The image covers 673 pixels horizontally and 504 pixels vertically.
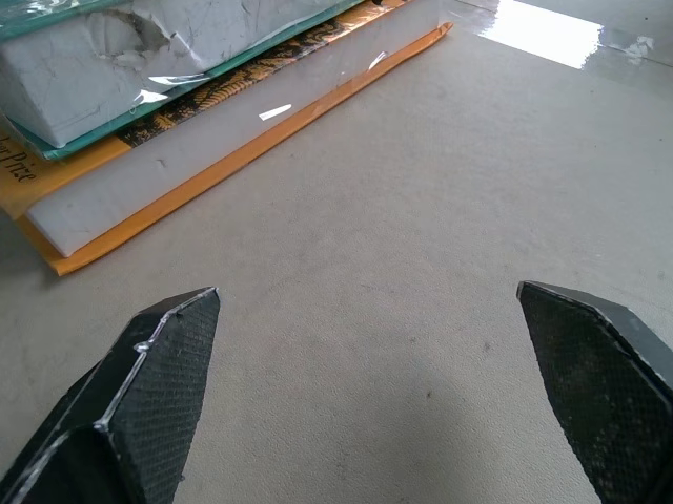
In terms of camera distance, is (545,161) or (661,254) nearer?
(661,254)

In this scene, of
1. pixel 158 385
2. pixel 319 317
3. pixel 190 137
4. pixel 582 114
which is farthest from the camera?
pixel 582 114

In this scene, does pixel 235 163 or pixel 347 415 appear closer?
pixel 347 415

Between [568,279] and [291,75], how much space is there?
0.436 ft

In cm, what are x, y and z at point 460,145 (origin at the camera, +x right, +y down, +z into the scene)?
(5.7, -4.7, 18.1)

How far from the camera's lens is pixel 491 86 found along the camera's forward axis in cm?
21.0

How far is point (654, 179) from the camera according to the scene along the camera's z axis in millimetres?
161

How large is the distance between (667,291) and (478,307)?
0.061 m

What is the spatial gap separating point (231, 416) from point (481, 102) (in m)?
0.180

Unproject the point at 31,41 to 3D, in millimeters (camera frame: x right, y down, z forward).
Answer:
(-80, -57, 109)

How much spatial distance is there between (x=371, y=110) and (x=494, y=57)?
87mm

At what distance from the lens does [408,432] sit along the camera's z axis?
104 mm

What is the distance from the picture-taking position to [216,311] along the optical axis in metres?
0.098

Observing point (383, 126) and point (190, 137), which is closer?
point (190, 137)

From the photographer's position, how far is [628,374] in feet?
0.208

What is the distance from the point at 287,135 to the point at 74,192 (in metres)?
0.091

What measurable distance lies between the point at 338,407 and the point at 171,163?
10.5 cm

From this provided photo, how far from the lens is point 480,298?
13.0cm

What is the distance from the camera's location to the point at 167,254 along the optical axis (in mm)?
148

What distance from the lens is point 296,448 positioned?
4.06 inches

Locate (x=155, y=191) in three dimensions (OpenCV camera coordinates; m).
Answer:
(-0.065, -0.022, 0.153)

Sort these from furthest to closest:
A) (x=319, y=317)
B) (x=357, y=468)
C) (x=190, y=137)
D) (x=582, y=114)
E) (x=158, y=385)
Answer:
(x=582, y=114) > (x=190, y=137) > (x=319, y=317) > (x=357, y=468) > (x=158, y=385)

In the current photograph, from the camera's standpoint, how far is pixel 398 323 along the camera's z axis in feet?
0.413
